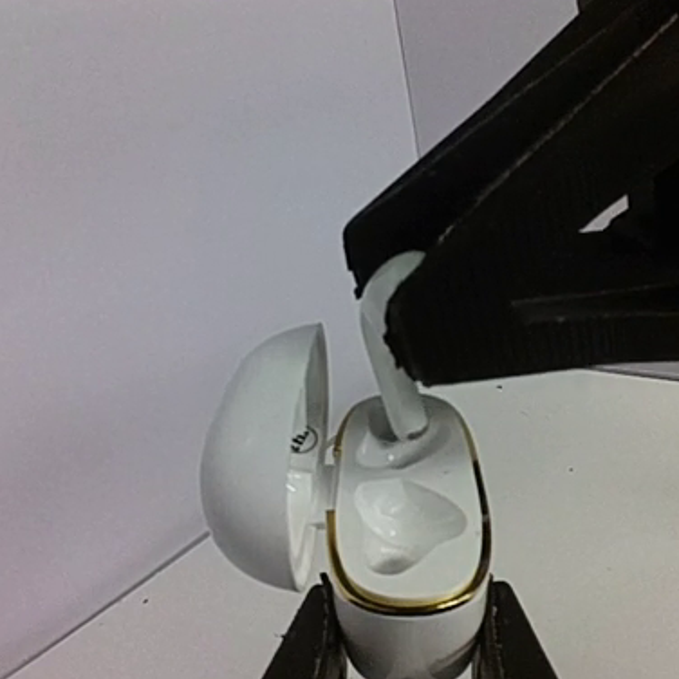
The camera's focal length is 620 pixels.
Give the lateral move that would center the gripper on the lid. [cm]
From here, 1.9cm to the left.
Need the vertical delta between the gripper's pointing axis and the lid in tool coordinates. [cm]
Moving 3.3cm up aligns it.
Before approaching the white charging case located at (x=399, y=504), how far must I move horizontally and vertically to be lined up, in cm?
Move 0.1cm to the left and 2.6cm up to align with the white charging case.
What's the depth of the white charging case in this frame, in cm?
Depth: 8.3cm.
